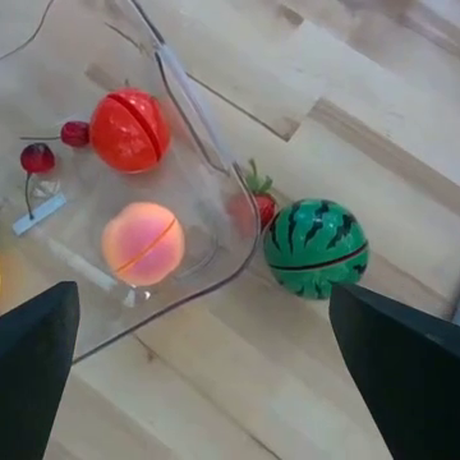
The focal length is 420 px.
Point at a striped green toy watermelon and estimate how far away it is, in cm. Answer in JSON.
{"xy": [316, 244], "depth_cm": 23.5}
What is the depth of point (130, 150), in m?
0.26
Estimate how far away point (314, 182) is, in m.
0.30
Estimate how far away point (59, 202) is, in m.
0.31
